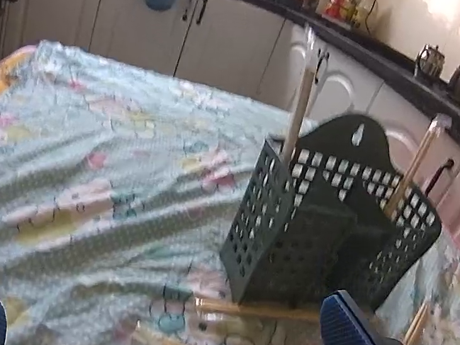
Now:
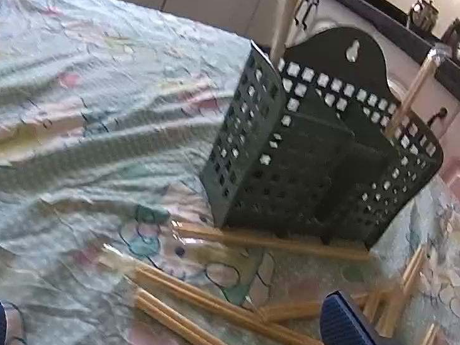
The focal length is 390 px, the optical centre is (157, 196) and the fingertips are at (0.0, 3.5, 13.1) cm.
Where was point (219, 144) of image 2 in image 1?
[236, 225]
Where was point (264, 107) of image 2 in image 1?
[277, 199]
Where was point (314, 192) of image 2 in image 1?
[322, 267]
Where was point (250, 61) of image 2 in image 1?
[263, 154]
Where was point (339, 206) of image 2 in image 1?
[345, 277]
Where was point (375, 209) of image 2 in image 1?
[380, 277]
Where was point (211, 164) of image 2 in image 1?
[230, 243]
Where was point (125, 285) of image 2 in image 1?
out of view
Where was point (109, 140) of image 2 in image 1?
[136, 223]
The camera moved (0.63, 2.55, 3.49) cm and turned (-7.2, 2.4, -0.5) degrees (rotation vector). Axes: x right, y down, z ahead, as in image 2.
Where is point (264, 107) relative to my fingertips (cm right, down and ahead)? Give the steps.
In image 1: (277, 199)
Lens distortion: too large to triangulate
Depth ≈ 23.5 cm
Right of the camera ≈ 6.8 cm
Down from the camera ≈ -5.6 cm
Offset = (right, down, depth) - fingertips = (6.8, -5.6, 23.5) - (0.0, 3.5, 13.1) = (6.8, -9.1, 10.4) cm
Between the fingers? no
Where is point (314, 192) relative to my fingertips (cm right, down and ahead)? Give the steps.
In image 1: (322, 267)
Lens distortion: too large to triangulate
Depth ≈ 27.0 cm
Right of the camera ≈ 11.6 cm
Down from the camera ≈ -0.3 cm
Offset = (right, down, depth) - fingertips = (11.6, -0.3, 27.0) - (0.0, 3.5, 13.1) = (11.6, -3.8, 13.9) cm
Between the fingers? no
